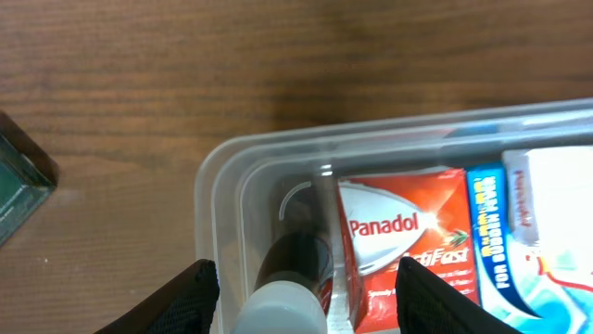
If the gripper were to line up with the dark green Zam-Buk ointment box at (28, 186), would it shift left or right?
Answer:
Left.
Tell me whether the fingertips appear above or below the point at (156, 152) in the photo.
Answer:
Below.
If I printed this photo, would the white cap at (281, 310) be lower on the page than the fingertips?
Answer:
Yes.
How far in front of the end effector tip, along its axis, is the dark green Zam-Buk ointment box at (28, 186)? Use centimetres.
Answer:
Approx. 9.4 cm.
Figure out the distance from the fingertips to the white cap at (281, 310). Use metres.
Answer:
Approx. 0.013 m.
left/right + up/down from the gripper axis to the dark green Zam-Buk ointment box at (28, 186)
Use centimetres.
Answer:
Left: 17.2 cm, down: 2.2 cm.
